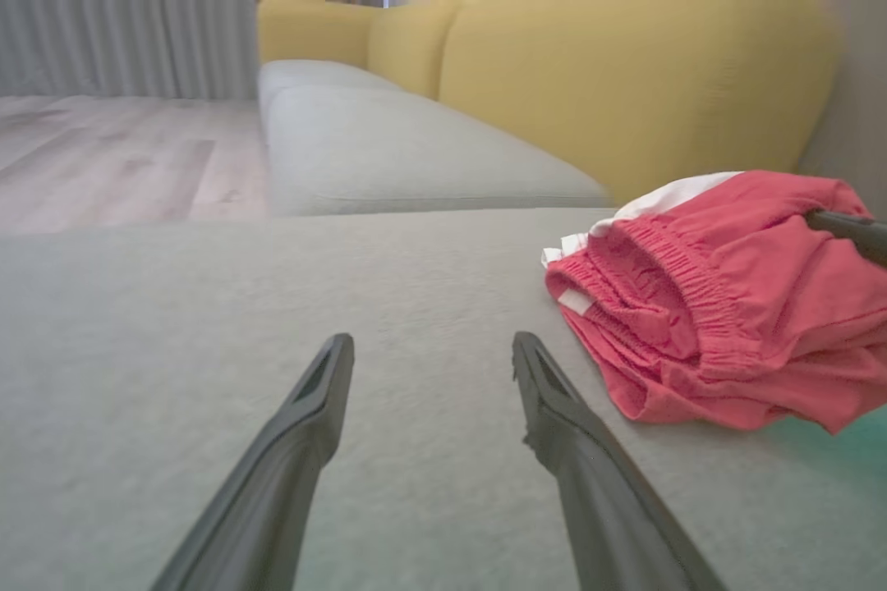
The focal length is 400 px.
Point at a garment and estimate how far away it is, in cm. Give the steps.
Position in the image: (727, 303)
Edge pixels: (607, 389), (854, 245)
Span in pixels = √((854 − 607)² + (389 − 245)²) = 286 px
True span ≈ 13.5 cm
Distance from the camera = focal length × true span / span in pixels = 400 × 13.5 / 286 = 18.9 cm
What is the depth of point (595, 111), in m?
0.771
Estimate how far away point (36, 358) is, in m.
0.181
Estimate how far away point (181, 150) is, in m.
1.765
